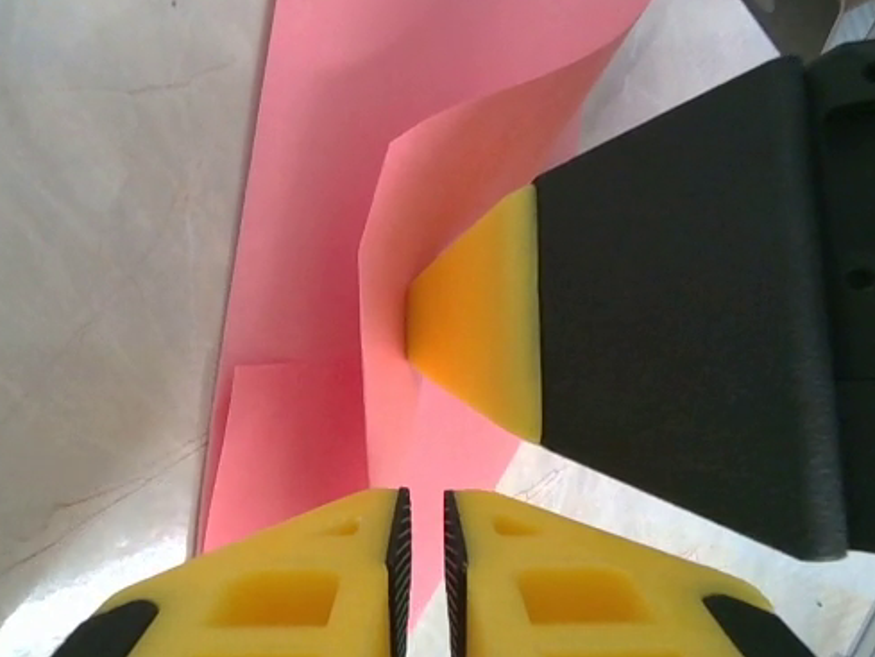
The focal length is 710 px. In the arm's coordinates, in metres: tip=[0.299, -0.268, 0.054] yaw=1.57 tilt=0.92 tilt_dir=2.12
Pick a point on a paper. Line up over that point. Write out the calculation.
Paper: pixel (421, 6)
Going straight down, the gripper lands at: (268, 467)
Error right in the picture ≈ 0.034 m
Error up in the picture ≈ 0.083 m
Picture right, in the arm's axes = (cos(yaw), sin(yaw)) = (cos(1.57), sin(1.57)) = (0.001, 1.000)
Picture up, in the arm's axes = (-sin(yaw), cos(yaw)) = (-1.000, 0.001)
Move = error right * picture right + error up * picture up = 0.034 * (0.001, 1.000) + 0.083 * (-1.000, 0.001) = (-0.083, 0.034) m
Goal = tip + move = (0.299, -0.268) + (-0.083, 0.034) = (0.216, -0.234) m
Distance to move = sqrt((-0.083)^2 + 0.034^2) = 0.090 m
Lined up before the move (within 0.02 m)? 0.090 >= 0.02, so no
